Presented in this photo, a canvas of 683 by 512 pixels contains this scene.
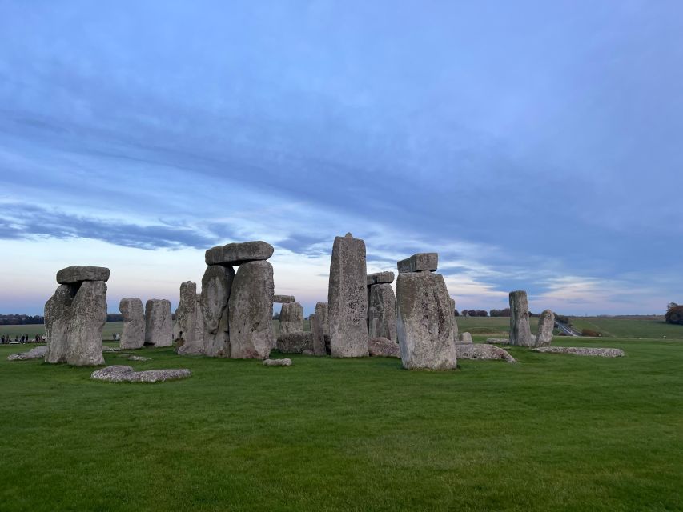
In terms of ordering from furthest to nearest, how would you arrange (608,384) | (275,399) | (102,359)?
1. (102,359)
2. (608,384)
3. (275,399)

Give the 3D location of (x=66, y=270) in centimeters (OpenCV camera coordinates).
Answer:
(-905, 46, 1580)

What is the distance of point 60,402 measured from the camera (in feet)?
29.4

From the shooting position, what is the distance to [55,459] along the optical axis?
19.0ft

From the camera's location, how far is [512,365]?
47.2 ft

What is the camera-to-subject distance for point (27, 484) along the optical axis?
508 cm

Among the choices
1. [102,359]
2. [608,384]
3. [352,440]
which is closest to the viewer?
[352,440]

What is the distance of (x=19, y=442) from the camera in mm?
6480

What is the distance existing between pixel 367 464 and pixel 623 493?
2.59 metres

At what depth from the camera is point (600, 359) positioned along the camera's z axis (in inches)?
652

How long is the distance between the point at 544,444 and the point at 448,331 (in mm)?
6771

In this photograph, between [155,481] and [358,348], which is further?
[358,348]

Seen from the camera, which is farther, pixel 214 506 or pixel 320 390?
pixel 320 390

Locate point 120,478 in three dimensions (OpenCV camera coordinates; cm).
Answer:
(-239, 240, 520)

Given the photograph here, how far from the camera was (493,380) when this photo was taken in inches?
441

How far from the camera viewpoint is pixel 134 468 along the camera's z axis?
5.48 meters

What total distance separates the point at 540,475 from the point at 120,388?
28.5 feet

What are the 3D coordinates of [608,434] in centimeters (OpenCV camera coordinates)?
(373, 250, 673)

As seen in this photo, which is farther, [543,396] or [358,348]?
[358,348]

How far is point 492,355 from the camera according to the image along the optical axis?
15.9m

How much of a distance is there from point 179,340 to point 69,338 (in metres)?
9.35

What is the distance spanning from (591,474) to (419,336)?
7759 mm

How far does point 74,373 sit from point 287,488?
10.8 meters
